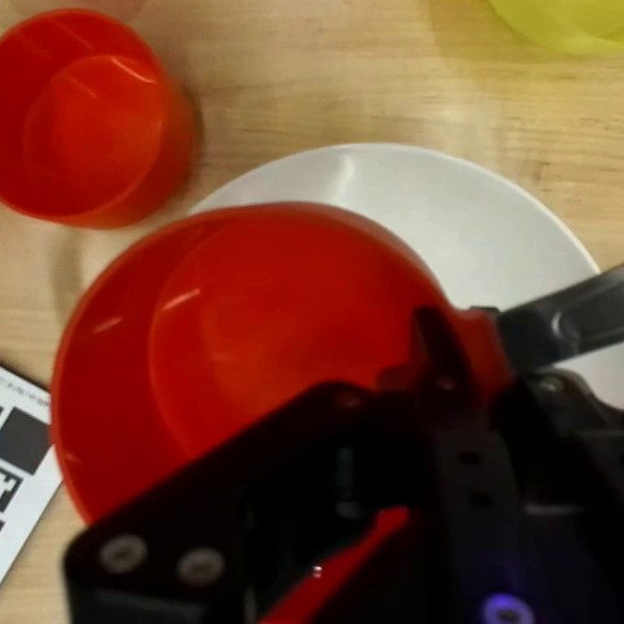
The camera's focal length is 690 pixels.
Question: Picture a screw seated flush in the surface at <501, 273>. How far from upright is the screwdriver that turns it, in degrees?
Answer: 47

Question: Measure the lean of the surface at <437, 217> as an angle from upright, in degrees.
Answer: 39

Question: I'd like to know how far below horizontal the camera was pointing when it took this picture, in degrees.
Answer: 84

